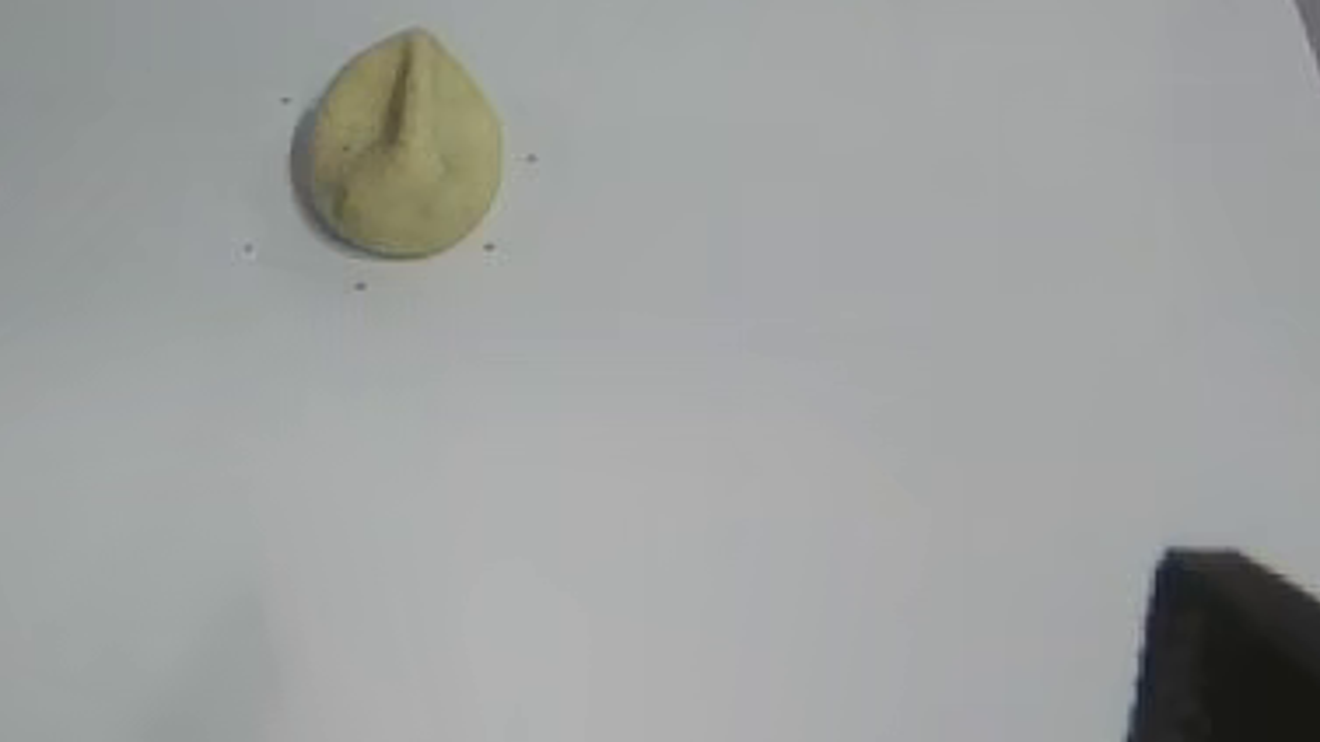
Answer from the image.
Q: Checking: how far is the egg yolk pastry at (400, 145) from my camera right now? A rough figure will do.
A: 0.46 metres
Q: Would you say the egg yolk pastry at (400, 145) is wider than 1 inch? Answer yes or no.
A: yes
